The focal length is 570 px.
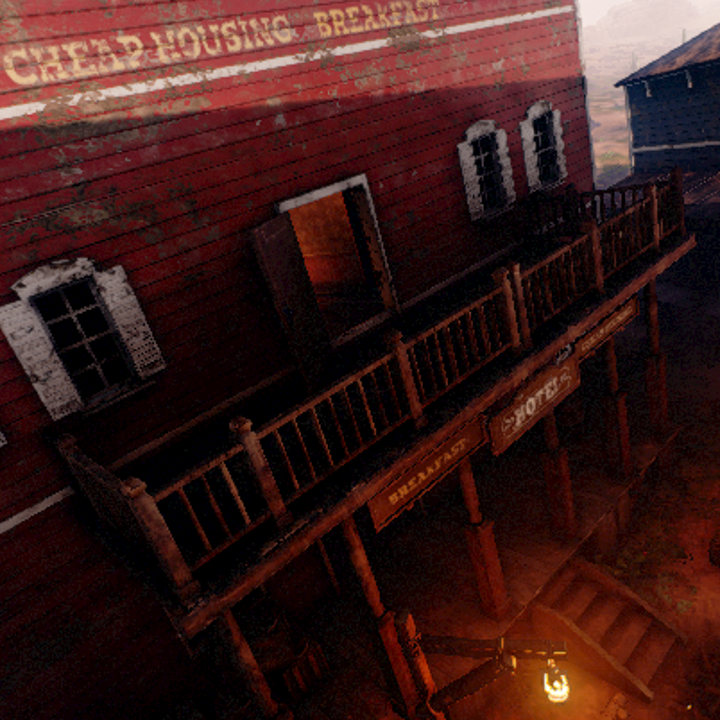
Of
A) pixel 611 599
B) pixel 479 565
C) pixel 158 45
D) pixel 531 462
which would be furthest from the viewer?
pixel 531 462

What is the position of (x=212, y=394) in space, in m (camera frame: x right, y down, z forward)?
(-2.06, 0.52, 8.00)

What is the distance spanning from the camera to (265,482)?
16.3ft

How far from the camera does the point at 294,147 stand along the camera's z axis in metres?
8.59

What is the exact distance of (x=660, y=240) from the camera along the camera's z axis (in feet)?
33.2

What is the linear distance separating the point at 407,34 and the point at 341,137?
7.41 feet

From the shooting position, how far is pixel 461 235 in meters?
11.1

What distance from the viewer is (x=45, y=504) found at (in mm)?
6701

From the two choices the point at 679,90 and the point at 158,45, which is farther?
the point at 679,90

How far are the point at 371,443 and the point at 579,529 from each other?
5.54 m

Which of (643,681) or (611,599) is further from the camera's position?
(611,599)

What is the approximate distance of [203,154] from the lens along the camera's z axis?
25.4 feet

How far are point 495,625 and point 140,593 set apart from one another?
16.6ft

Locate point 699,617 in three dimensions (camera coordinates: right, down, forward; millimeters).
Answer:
(5227, 3970, 8449)

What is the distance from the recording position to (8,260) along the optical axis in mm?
6368

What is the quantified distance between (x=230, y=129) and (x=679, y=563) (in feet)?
32.3

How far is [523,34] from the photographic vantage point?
1181 cm

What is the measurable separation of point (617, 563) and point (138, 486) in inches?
331

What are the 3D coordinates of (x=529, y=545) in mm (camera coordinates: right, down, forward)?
(2893, 3186, 9504)

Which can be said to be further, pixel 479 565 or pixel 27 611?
pixel 479 565

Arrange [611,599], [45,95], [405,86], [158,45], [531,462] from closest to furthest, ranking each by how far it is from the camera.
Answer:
1. [45,95]
2. [158,45]
3. [611,599]
4. [405,86]
5. [531,462]

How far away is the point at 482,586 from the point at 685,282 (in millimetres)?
14816

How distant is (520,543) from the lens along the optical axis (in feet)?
31.5
